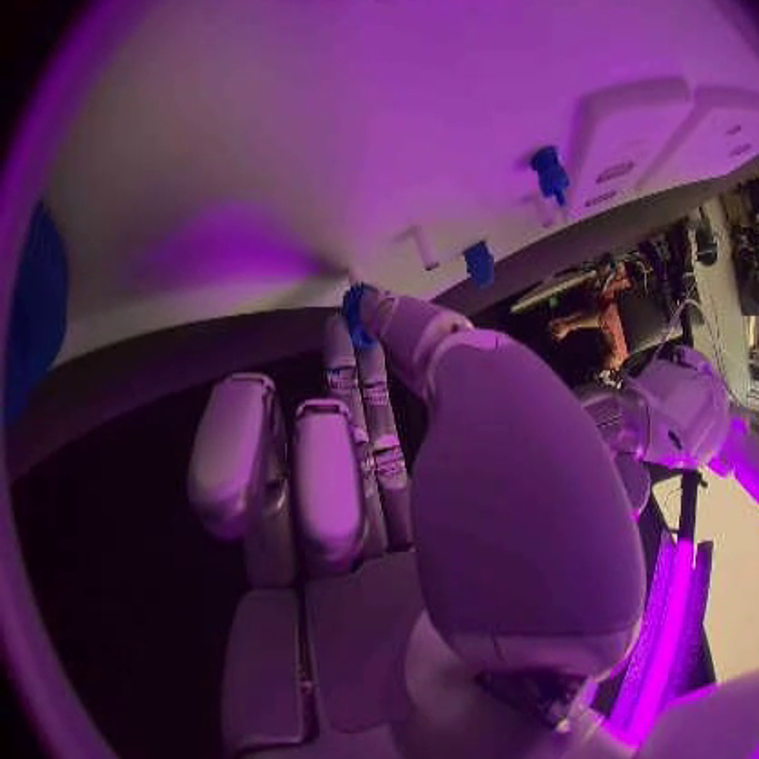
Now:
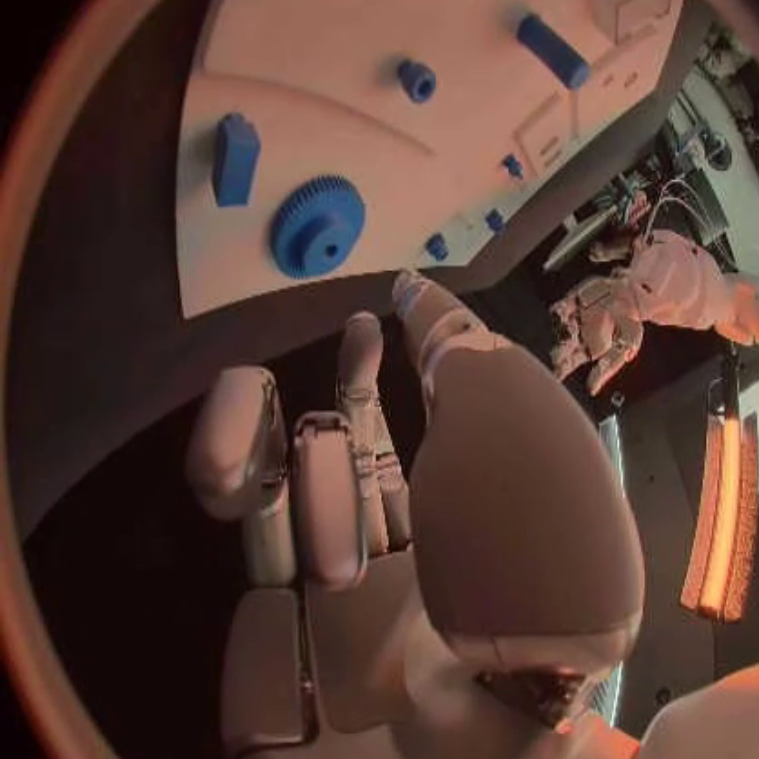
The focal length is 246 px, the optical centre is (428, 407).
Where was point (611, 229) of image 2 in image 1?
[584, 293]
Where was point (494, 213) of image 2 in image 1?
[480, 249]
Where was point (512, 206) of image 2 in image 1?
[507, 247]
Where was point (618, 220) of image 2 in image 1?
[594, 286]
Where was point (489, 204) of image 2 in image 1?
[476, 232]
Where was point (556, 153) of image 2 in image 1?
[610, 192]
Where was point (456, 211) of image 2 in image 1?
[409, 227]
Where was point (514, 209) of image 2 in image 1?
[508, 251]
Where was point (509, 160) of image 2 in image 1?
[545, 160]
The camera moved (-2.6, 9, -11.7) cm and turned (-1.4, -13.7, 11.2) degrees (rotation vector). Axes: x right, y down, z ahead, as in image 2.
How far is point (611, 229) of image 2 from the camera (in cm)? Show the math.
Match in image 1: (584, 293)
Lens distortion: too large to triangulate
Estimated depth ≈ 119.3 cm
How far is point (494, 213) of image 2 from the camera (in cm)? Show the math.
Match in image 1: (480, 249)
Lens distortion: too large to triangulate
Estimated depth ≈ 26.7 cm
